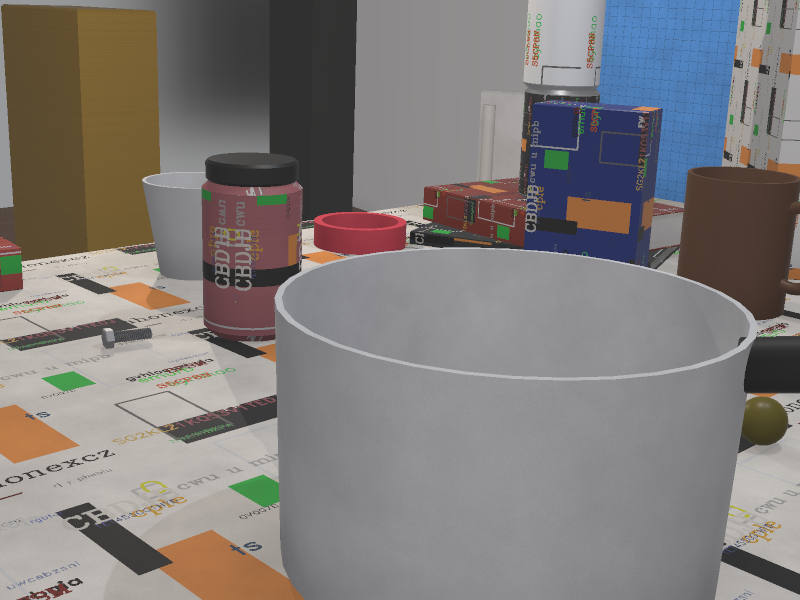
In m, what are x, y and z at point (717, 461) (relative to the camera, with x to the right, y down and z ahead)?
(0.120, 0.061, 0.407)

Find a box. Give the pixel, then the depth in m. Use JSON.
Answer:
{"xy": [592, 179], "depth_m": 0.802}

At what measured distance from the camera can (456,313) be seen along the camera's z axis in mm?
558

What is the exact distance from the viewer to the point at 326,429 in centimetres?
40.3

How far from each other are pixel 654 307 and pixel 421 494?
0.626 ft

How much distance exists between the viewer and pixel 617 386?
366 mm

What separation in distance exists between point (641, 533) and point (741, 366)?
74 mm

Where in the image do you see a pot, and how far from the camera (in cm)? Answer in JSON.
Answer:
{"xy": [507, 447], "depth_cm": 36.9}

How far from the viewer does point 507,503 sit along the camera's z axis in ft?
1.232

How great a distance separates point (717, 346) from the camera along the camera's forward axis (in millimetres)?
480

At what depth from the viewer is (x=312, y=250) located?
1043 millimetres

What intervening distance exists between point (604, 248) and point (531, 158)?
0.288 feet

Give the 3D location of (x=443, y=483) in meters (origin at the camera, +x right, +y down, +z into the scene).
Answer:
(0.015, 0.064, 0.379)

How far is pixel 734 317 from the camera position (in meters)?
0.464

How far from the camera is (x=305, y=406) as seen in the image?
0.412 m

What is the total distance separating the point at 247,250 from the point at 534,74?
42.3 centimetres

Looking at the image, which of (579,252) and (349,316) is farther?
(579,252)

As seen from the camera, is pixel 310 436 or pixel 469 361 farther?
pixel 469 361

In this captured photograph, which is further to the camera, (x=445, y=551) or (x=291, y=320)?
(x=291, y=320)
